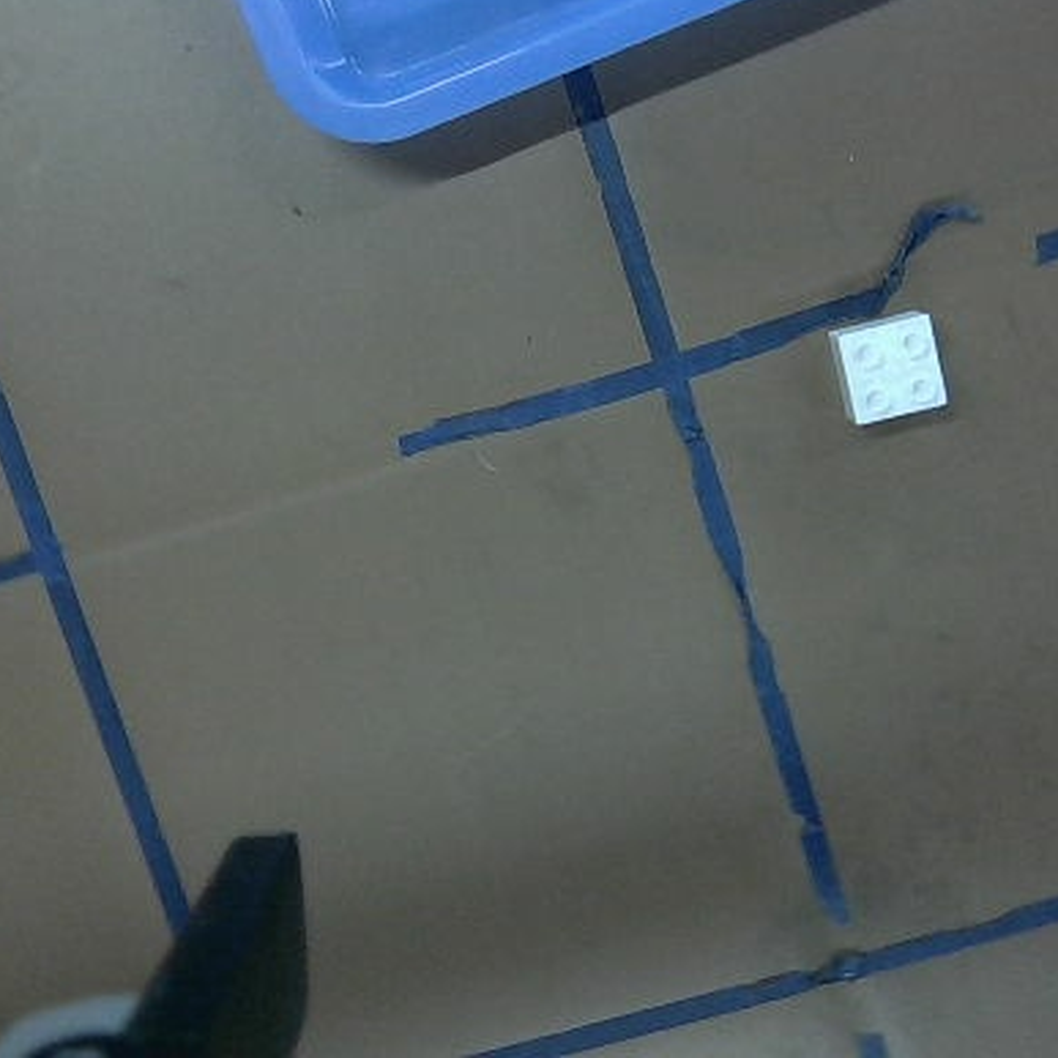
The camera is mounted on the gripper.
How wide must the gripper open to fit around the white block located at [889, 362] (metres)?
0.033 m

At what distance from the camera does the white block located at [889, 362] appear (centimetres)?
43.4 cm

